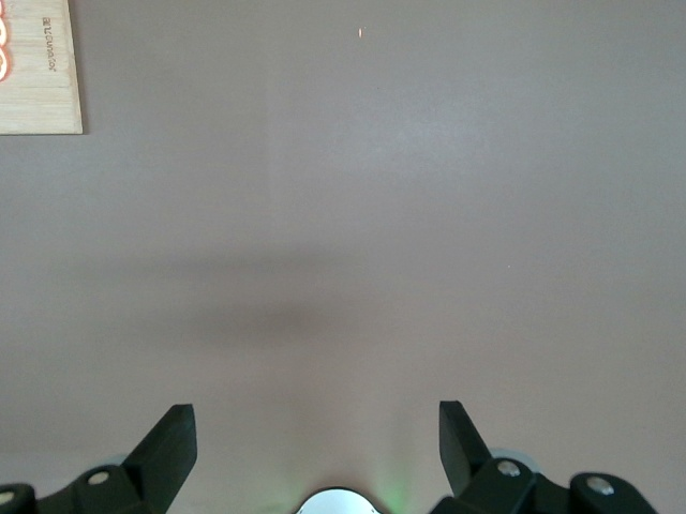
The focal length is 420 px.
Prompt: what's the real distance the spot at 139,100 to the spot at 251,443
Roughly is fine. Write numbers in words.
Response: Fifty-eight centimetres.

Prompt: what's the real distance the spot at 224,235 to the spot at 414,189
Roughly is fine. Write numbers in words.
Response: Thirty centimetres.

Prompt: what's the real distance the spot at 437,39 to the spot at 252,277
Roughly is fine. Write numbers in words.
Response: Forty-five centimetres.

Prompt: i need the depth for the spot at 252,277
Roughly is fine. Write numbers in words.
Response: Sixty-six centimetres.

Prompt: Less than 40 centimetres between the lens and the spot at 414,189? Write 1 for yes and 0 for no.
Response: 0

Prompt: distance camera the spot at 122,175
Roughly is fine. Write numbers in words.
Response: Sixty-three centimetres.

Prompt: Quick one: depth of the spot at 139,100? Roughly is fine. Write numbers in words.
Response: Sixty-one centimetres.

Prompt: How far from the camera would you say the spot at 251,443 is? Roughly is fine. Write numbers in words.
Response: Seventy-one centimetres.

